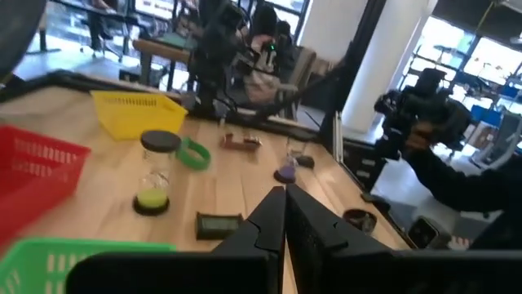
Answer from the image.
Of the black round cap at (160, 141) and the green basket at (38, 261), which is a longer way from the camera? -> black round cap
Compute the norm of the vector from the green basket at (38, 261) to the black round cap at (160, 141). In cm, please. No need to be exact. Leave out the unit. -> 15
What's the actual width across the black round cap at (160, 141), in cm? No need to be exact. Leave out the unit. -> 4
